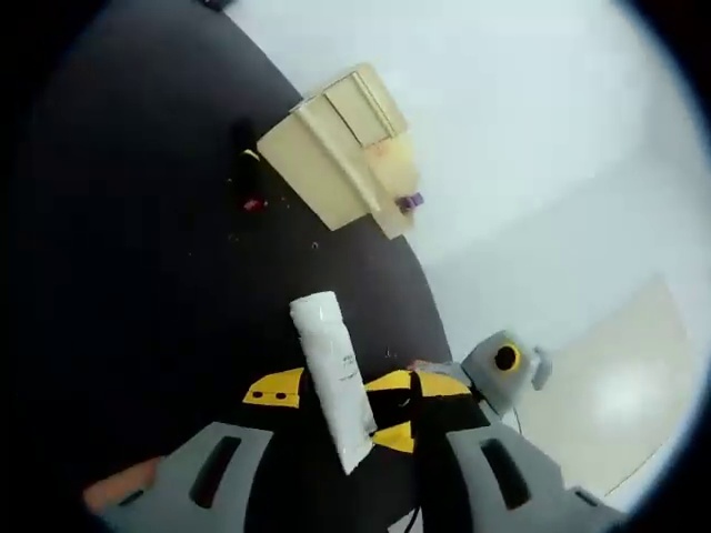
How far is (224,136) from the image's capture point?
0.138 meters

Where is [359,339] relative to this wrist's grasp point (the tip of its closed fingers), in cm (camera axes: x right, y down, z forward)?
(0.2, 1.3, 7.5)

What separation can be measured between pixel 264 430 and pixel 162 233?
0.089m

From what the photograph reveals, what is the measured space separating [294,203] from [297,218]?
0.058 ft

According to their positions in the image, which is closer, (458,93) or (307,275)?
(307,275)

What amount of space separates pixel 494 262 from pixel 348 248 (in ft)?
2.315

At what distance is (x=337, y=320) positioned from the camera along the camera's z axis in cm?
13.0

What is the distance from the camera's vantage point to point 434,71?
39.9cm

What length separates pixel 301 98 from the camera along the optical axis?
0.419 meters

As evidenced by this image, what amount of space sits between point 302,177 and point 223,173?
0.287 ft

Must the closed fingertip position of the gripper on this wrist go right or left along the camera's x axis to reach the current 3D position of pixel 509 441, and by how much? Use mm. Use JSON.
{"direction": "right", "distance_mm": 46}

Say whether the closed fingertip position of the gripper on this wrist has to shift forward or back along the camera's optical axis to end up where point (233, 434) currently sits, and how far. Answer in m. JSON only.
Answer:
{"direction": "back", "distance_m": 0.072}

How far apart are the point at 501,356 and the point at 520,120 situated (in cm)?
70.1

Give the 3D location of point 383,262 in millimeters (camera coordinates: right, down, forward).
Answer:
(41, -7, 394)

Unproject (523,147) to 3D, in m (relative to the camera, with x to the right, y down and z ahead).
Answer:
(0.533, -0.388, 0.550)

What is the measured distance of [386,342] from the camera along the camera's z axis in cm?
25.0

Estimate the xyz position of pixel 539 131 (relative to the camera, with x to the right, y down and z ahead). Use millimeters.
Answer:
(584, -439, 497)

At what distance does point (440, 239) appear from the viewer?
84.2 centimetres

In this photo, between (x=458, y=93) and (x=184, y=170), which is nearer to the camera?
(x=184, y=170)

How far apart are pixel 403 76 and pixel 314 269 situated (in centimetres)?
52.5

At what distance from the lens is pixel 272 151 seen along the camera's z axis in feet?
0.594

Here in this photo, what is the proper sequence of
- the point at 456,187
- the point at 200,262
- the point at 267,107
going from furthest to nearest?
the point at 456,187, the point at 267,107, the point at 200,262

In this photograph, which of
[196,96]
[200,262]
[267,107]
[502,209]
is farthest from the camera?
[502,209]

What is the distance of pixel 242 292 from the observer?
109mm

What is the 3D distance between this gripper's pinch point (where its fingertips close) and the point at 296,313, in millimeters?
41

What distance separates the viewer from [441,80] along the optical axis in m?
0.417
